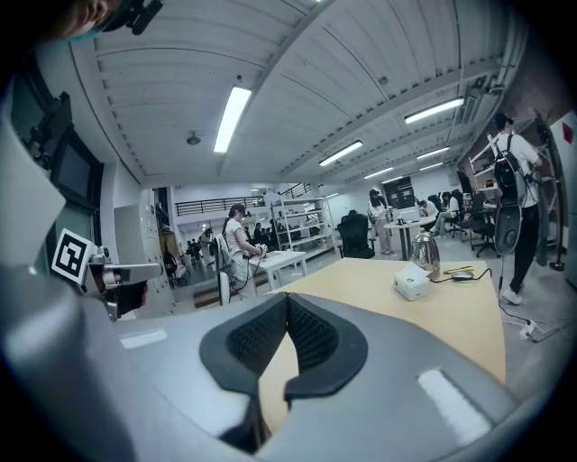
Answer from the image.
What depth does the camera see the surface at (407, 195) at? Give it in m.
3.87
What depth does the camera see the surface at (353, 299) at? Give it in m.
0.52
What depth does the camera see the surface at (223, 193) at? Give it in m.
5.00
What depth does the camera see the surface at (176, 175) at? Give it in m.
2.46
